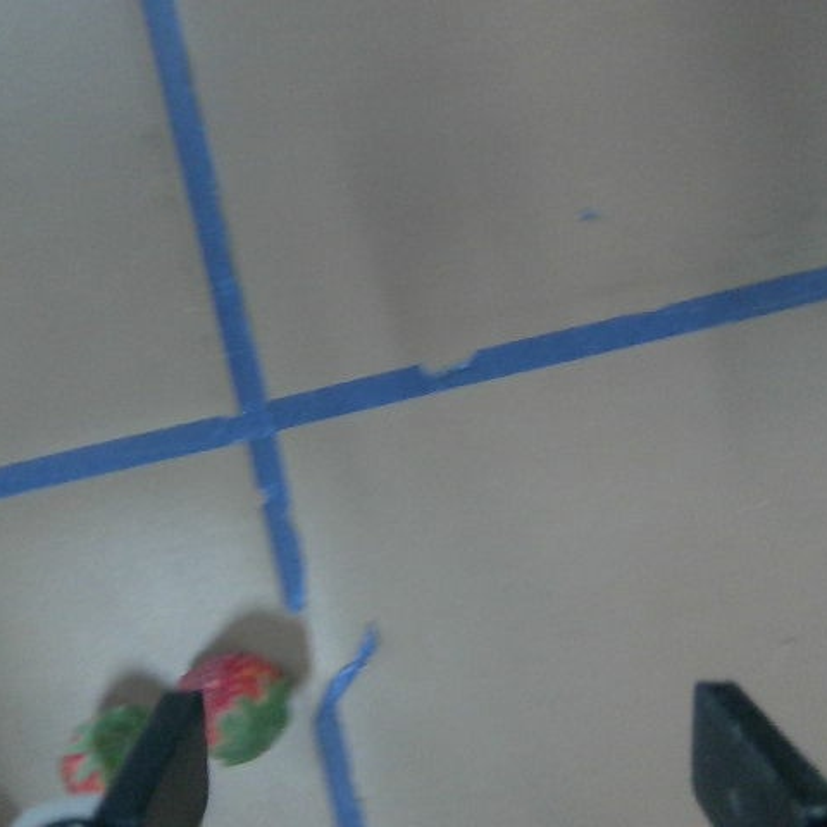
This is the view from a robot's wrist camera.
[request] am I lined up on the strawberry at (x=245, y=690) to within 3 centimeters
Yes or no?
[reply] No
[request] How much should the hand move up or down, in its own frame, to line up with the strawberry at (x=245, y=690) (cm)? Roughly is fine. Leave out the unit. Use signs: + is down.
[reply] 3
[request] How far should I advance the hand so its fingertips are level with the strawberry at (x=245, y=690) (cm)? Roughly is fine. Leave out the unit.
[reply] 7
